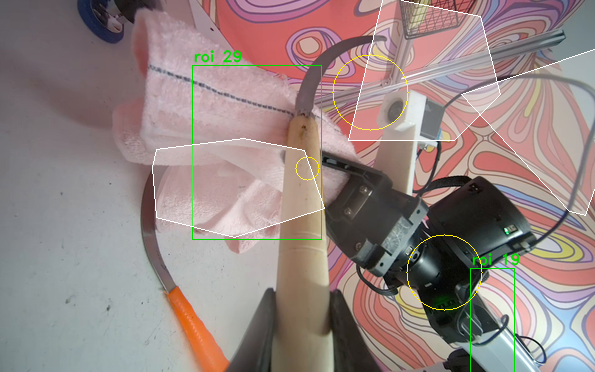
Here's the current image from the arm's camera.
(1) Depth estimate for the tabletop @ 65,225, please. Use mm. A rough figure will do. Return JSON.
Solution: {"answer_mm": 163}
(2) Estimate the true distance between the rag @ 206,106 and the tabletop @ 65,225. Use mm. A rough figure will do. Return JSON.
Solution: {"answer_mm": 161}
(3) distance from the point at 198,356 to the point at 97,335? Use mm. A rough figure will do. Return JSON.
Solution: {"answer_mm": 123}
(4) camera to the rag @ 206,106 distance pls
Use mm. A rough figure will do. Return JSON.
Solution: {"answer_mm": 110}
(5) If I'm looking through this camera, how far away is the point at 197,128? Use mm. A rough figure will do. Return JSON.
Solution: {"answer_mm": 116}
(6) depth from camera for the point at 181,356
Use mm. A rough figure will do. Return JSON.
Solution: {"answer_mm": 239}
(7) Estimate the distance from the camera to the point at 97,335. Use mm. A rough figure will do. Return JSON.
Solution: {"answer_mm": 170}
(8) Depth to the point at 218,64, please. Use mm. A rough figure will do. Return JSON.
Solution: {"answer_mm": 107}
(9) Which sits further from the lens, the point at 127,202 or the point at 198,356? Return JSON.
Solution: {"answer": "point at 198,356"}
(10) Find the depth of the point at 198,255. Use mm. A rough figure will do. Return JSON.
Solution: {"answer_mm": 290}
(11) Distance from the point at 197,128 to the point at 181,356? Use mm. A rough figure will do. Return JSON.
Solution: {"answer_mm": 261}
